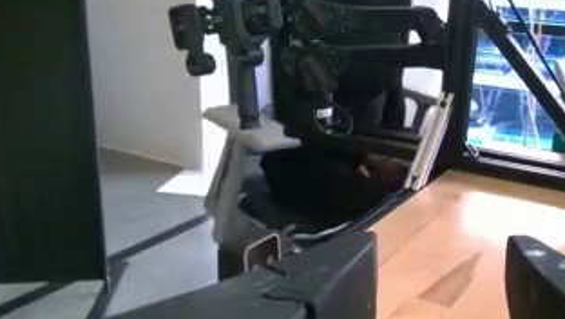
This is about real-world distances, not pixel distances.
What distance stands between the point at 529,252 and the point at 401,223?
0.528 metres

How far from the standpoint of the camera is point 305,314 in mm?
69

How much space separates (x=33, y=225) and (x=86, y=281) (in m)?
0.259

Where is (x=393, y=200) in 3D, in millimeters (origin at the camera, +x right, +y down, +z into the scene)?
(134, 48, 680)

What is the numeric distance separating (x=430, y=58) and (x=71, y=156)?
1.461 metres

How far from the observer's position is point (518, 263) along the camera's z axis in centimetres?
8.9

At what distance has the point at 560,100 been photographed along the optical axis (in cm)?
74.5

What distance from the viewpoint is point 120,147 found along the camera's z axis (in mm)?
3513

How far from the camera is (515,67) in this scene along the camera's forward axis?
76.5 cm

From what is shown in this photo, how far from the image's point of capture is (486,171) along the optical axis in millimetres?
774

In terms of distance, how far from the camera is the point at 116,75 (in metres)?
3.380

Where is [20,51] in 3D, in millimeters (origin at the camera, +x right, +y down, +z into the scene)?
(-770, -325, 1917)

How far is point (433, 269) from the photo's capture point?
0.508 meters

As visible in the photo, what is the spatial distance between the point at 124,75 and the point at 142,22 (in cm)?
32.2

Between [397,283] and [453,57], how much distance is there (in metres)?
0.438

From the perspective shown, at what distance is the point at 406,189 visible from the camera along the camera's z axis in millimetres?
720

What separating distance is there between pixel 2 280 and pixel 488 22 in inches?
74.16

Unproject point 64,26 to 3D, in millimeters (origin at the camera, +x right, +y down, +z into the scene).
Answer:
(-644, -404, 1905)
